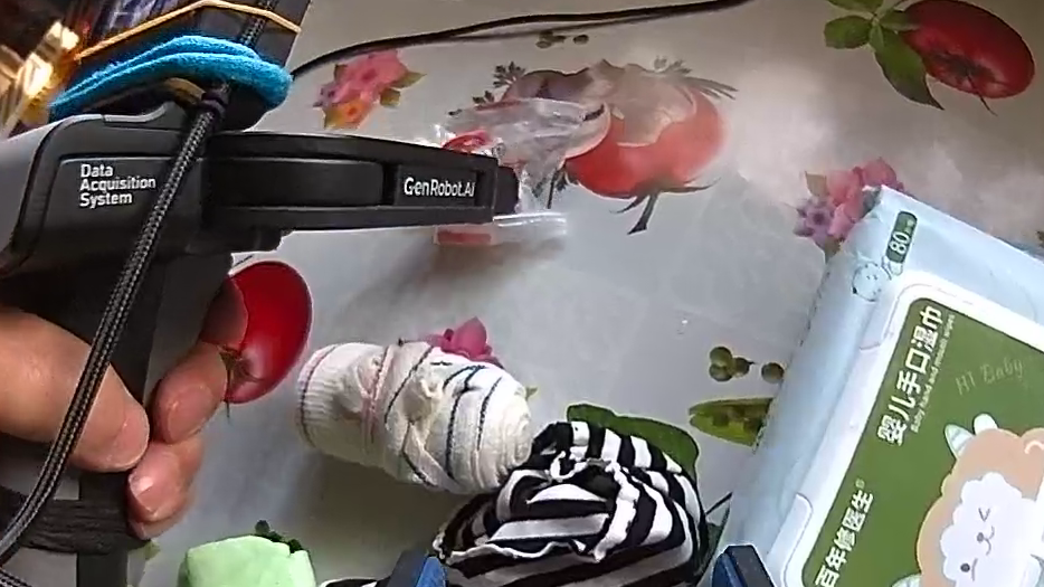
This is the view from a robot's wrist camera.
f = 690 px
I'd like the distance from the camera to the white cloth at (416, 412). (in mm) Answer: 205 millimetres.
Could you tell me whether the white cloth at (416, 412) would fit into a gap 100 millimetres wide? Write 1 for yes and 0 for no. Answer: 1
